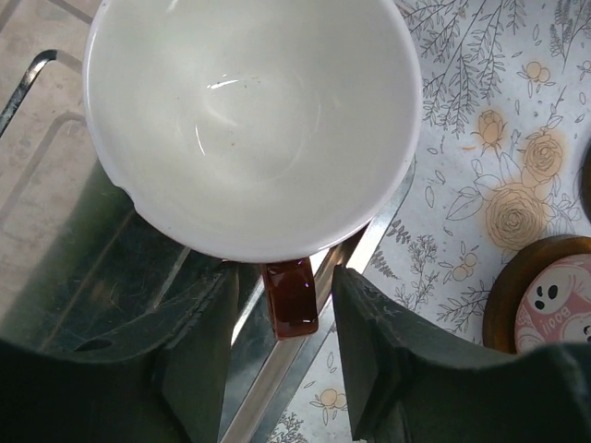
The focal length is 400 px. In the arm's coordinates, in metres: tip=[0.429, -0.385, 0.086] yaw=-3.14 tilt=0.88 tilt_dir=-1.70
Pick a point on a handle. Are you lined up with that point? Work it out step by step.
Handle: at (287, 276)
Where the gripper would land if lowered straight down: (285, 275)
Error right in the picture ≈ 0.001 m
Error up in the picture ≈ 0.000 m
Picture right, in the arm's axes = (cos(yaw), sin(yaw)) = (cos(-3.14), sin(-3.14)) = (-1.000, -0.002)
Picture up, in the arm's axes = (-sin(yaw), cos(yaw)) = (0.002, -1.000)
Move = error right × picture right + error up × picture up = 0.001 × (-1.000, -0.002) + 0.000 × (0.002, -1.000) = (-0.001, 0.000) m
Target = tip + move = (0.429, -0.385) + (-0.001, 0.000) = (0.428, -0.385) m
Distance to move = √((-0.001)² + 0.000²) = 0.001 m
Lined up (within 0.02 m)? 0.001 < 0.02, so yes
